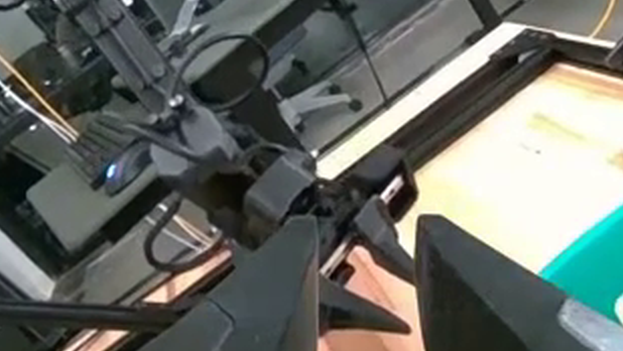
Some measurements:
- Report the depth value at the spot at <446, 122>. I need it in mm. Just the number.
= 733
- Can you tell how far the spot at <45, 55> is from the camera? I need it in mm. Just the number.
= 3293
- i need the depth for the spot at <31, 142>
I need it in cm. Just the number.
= 338.4
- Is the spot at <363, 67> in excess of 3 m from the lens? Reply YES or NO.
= YES
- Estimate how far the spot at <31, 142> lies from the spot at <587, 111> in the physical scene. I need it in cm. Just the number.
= 326.0
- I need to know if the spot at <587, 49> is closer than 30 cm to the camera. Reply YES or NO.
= NO
